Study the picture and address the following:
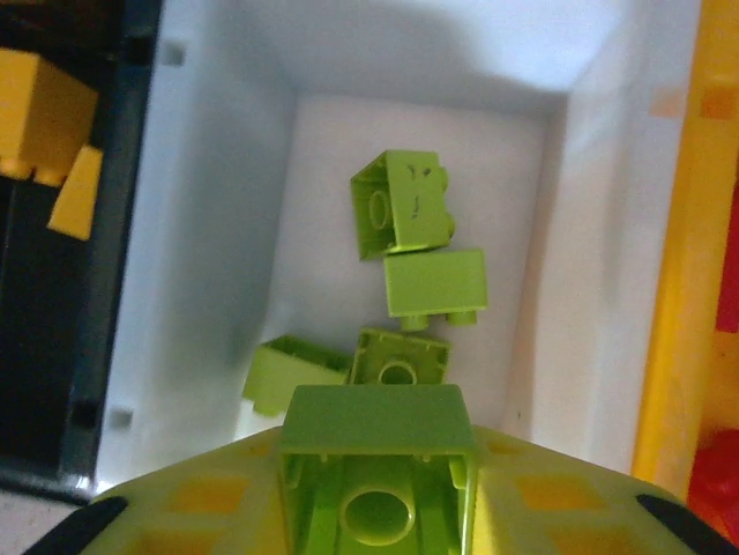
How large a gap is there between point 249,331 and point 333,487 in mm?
97

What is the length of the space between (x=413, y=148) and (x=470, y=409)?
104 mm

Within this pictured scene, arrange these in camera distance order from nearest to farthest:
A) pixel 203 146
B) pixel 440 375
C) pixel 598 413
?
pixel 598 413 → pixel 203 146 → pixel 440 375

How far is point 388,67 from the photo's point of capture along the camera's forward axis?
14.5 centimetres

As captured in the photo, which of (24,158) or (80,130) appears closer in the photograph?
(24,158)

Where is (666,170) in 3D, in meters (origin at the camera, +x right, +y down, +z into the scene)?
(0.063, -0.024, 0.095)

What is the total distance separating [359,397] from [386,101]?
0.126m

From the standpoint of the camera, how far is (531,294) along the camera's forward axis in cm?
15.4

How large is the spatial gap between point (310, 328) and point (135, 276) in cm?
8.1

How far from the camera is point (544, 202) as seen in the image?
15.7cm

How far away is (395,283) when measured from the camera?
0.145 m

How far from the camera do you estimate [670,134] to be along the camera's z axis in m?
0.095

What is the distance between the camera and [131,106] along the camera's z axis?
10.9cm

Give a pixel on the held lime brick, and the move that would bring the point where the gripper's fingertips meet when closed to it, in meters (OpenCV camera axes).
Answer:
(379, 457), offset (0.000, -0.005, -0.016)

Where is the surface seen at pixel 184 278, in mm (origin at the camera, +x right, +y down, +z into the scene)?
(-48, -1, 116)

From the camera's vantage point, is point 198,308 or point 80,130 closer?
point 198,308

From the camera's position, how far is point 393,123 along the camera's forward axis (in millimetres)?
177

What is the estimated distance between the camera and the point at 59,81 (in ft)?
0.560
